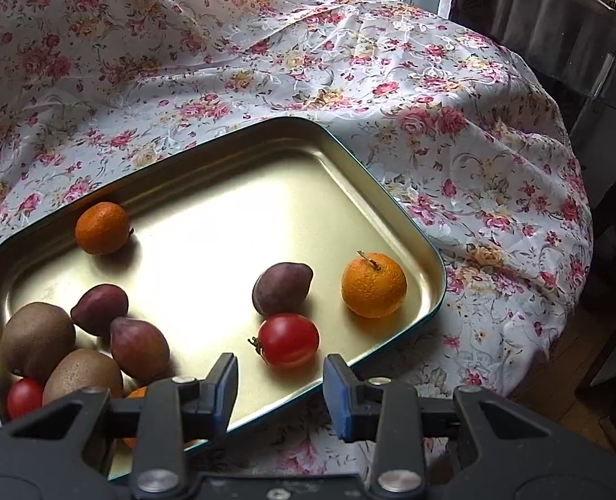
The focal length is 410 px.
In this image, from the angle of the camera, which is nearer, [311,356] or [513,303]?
[311,356]

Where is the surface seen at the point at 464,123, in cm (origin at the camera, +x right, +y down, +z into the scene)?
(13.1, -10.6, 31.8)

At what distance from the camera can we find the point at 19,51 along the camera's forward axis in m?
0.32

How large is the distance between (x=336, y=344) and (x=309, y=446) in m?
0.07

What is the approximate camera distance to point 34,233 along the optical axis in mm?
271

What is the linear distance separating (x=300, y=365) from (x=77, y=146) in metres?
0.32

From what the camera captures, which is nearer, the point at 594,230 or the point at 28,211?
the point at 28,211

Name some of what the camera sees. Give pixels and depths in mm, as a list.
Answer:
- shallow gold metal tray (381, 209): 304 mm
- round red tomato (288, 340): 235 mm

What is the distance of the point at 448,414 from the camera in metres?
0.08

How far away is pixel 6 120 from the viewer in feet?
1.12

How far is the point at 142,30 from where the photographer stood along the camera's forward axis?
41.0cm

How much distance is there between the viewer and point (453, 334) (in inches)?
10.52

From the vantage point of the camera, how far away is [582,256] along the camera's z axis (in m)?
0.33

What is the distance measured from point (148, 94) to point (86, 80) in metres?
0.07

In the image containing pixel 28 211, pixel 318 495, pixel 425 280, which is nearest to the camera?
pixel 318 495

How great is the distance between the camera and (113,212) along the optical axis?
10.80 inches

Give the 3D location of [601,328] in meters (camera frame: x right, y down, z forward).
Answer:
(0.648, 0.164, 0.728)

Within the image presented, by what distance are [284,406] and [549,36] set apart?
559 millimetres
